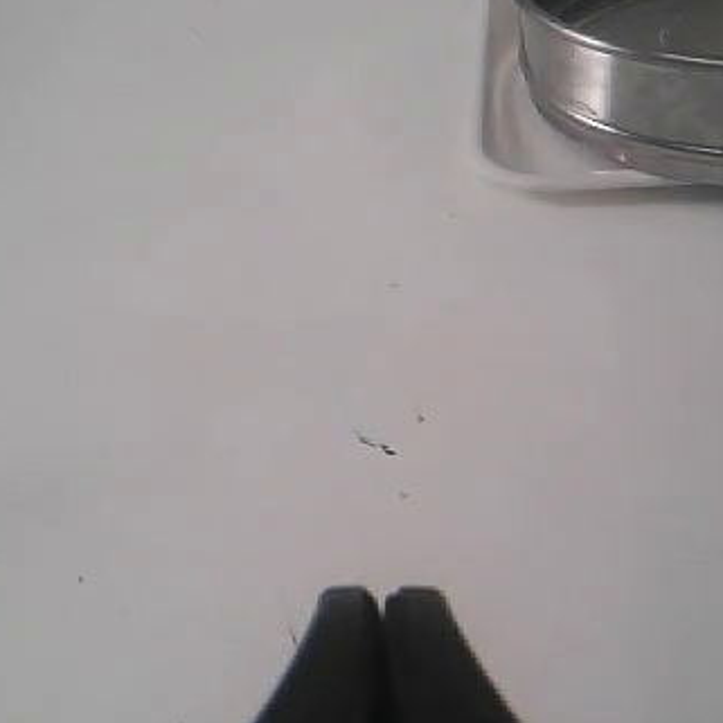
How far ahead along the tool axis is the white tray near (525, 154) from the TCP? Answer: ~33.3 centimetres
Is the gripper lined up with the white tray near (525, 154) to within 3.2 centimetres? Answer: no
